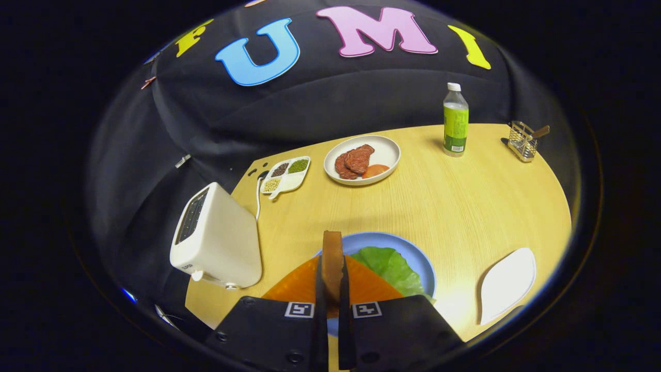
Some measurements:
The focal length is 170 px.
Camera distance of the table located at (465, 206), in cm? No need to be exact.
25 cm

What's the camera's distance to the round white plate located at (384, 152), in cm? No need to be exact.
44 cm

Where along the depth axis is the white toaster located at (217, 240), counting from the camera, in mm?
211 mm

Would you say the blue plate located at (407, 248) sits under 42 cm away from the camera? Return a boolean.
True

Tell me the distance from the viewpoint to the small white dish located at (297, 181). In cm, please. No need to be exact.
47 cm

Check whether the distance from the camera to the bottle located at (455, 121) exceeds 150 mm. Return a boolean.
True

